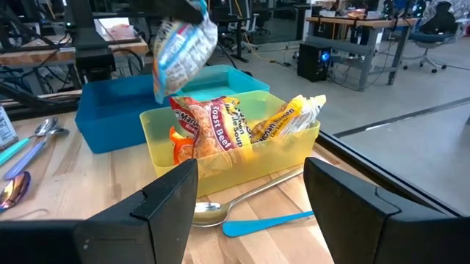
To have my jaws aim straight at the blue-and-white snack packet located at (183,44), which way in my camera view: up or down? Format: JSON

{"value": "up"}

Straight-line distance, gripper fingertips to the yellow snack bag located at (286,116) (cm)? Format: JSON

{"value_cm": 24.0}

What is the distance that the fingertips are from the red ramen packet located at (213,128) (cm)? Format: JSON

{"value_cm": 19.9}

lateral offset of the blue-and-white snack packet located at (183,44) from the gripper fingers (cm)? Format: JSON Count right as positive.

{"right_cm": -7.5}

Estimate how far from the lens the blue-and-white snack packet located at (183,44) is. [cm] Format: JSON

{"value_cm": 30.7}

